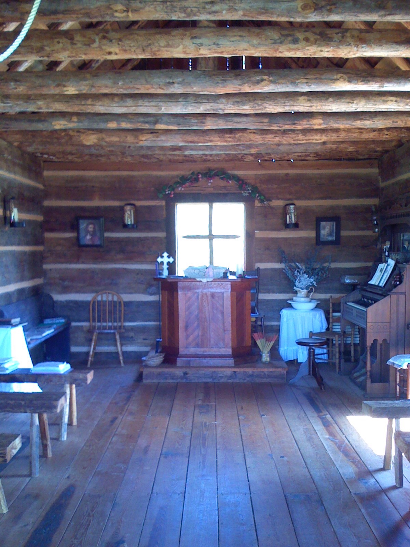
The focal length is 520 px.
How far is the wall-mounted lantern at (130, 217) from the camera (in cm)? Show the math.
Edges: (130, 203), (129, 228)
Real span ≈ 36.3 cm
Span in the image = √((130 - 129)² + (228 - 203)²) = 25 px
Distance = focal length × real span / span in the image = 520 × 36.3 / 25 = 755.0 cm
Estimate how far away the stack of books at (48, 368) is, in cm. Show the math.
Edges: (31, 368), (71, 368)
Real span ≈ 35.2 cm
Span in the image = 71 - 31 = 40 px
Distance = focal length × real span / span in the image = 520 × 35.2 / 40 = 457.6 cm
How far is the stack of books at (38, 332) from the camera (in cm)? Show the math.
Edges: (25, 336), (56, 325)
Real span ≈ 41.9 cm
Span in the image = √((56 - 25)² + (336 - 325)²) = 33 px
Distance = focal length × real span / span in the image = 520 × 41.9 / 33 = 660.2 cm
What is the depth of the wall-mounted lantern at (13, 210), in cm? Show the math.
Edges: (12, 196), (15, 227)
Real span ≈ 37.2 cm
Span in the image = √((15 - 12)² + (227 - 196)²) = 31 px
Distance = focal length × real span / span in the image = 520 × 37.2 / 31 = 624.0 cm
